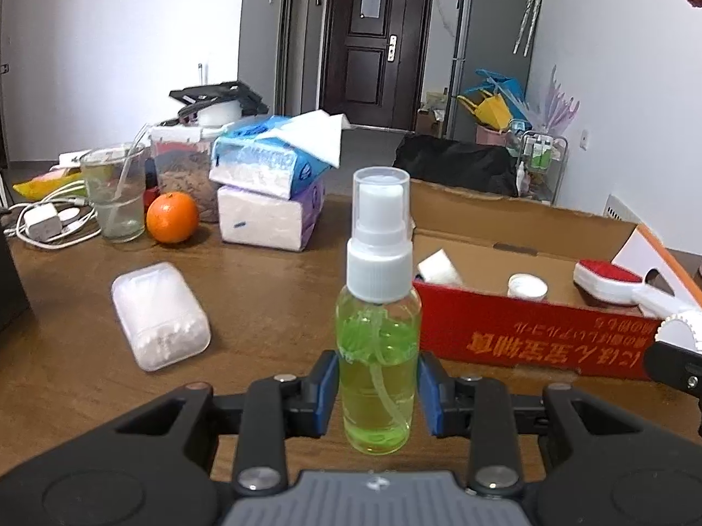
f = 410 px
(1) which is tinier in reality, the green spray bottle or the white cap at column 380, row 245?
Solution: the white cap
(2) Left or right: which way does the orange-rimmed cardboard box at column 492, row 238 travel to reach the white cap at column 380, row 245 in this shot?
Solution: left
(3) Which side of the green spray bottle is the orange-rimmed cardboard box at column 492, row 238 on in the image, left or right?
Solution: right
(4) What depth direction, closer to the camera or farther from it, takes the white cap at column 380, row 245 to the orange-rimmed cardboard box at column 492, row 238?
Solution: farther
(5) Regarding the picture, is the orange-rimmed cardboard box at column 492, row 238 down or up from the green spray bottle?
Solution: up
